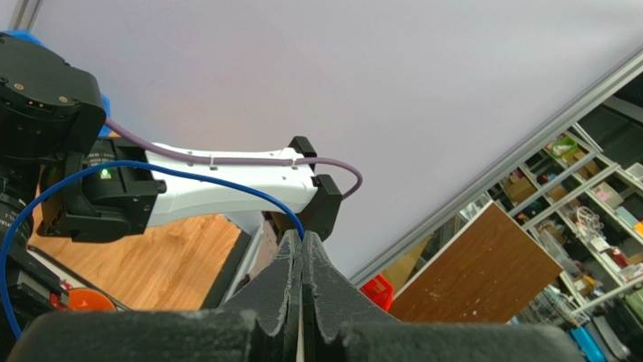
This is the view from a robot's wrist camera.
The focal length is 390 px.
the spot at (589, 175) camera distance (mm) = 4424
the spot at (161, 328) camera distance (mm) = 31
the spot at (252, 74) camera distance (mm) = 860
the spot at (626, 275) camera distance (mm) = 3703
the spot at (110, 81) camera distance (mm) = 911
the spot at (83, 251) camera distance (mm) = 634
